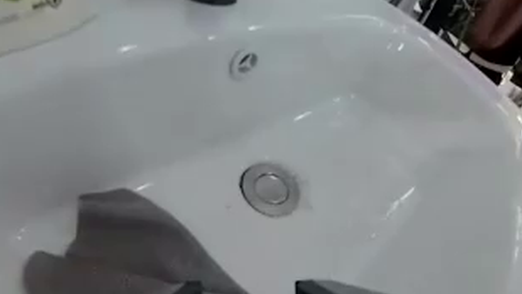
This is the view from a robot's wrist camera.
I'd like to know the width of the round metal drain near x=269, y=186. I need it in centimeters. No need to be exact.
6 cm

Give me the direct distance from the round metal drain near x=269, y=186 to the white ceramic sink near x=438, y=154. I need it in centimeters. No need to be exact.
24 cm

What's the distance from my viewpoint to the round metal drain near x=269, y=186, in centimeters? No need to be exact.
25 cm

